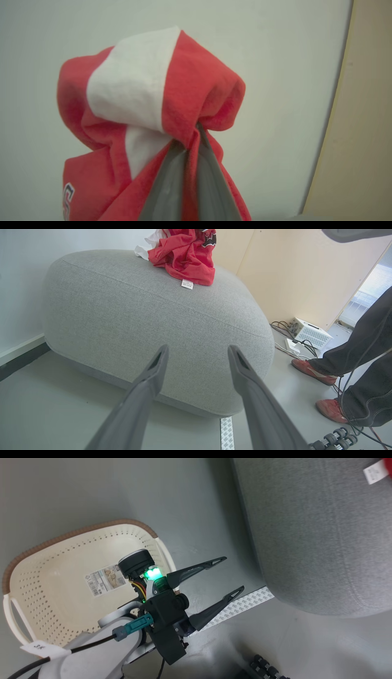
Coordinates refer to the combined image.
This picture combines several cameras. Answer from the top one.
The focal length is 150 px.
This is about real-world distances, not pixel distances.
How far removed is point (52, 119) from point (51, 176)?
131 mm

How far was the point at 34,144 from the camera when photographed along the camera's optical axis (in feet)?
0.946

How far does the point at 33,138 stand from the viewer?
28.5 cm

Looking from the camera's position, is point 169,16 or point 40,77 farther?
point 169,16

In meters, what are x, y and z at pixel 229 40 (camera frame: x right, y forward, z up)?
(0.088, 0.405, 0.222)

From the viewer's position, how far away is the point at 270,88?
49.0cm

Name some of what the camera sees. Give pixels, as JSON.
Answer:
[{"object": "white-striped red clothing", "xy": [131, 92]}]

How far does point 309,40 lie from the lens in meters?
0.472

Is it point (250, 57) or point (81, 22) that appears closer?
point (81, 22)

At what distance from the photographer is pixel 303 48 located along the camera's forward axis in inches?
18.63

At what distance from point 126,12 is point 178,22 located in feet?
0.368

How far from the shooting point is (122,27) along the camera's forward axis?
31.5 cm

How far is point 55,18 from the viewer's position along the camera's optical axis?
0.263 m

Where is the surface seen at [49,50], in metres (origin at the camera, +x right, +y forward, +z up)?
(-0.280, 0.269, 0.137)

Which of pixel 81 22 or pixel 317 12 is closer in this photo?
pixel 81 22

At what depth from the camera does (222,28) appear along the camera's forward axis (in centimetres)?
39.1

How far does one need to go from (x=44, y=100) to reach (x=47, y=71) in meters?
0.058

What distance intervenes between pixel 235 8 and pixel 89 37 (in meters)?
0.355
